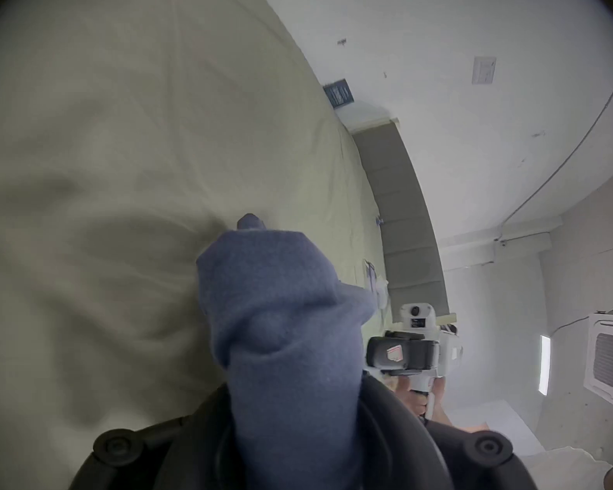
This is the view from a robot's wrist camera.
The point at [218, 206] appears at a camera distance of 15.7 centimeters.
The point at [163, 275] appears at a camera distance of 10.3 centimeters.
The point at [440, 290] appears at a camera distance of 95.8 centimeters.
